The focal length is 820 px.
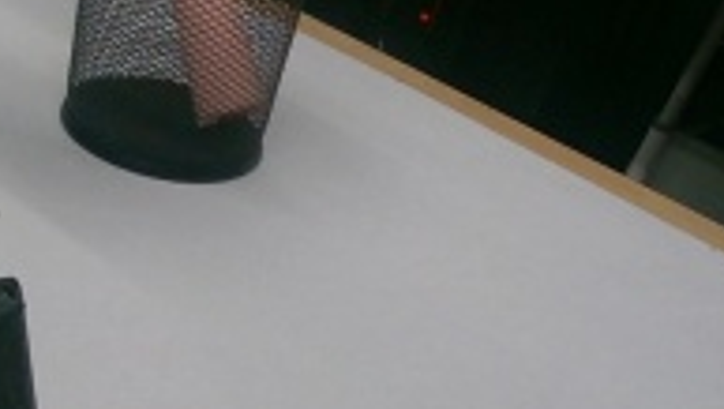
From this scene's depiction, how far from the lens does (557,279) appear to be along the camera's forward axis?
0.338 meters

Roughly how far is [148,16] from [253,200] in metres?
0.078

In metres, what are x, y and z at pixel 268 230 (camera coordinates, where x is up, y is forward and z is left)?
(-0.010, 0.301, 0.035)

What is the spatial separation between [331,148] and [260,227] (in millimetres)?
91

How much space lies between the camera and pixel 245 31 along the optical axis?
0.291 m

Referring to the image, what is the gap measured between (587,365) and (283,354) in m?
0.114

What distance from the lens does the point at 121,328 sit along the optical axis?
0.229m

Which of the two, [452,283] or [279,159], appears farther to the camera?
[279,159]

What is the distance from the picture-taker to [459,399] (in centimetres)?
24.9

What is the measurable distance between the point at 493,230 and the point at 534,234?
0.023 m

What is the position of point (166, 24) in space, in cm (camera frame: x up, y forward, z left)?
(6.1, 28.3, 6.7)

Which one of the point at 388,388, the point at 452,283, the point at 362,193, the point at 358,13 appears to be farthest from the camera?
the point at 358,13

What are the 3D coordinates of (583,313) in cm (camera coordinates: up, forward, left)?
(-4.3, 32.0, -8.7)

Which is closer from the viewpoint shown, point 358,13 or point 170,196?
point 170,196

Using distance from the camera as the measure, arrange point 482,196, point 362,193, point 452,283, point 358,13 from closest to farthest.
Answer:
point 452,283 → point 362,193 → point 482,196 → point 358,13

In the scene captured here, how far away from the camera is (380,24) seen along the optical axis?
6.155 ft

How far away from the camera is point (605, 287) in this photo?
1.133 feet

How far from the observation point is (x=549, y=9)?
1743mm

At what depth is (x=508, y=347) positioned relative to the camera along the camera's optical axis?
0.282 meters

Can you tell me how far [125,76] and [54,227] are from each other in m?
0.064

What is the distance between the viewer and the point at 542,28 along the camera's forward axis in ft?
5.769

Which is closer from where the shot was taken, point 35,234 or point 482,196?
point 35,234

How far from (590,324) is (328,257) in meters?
0.105
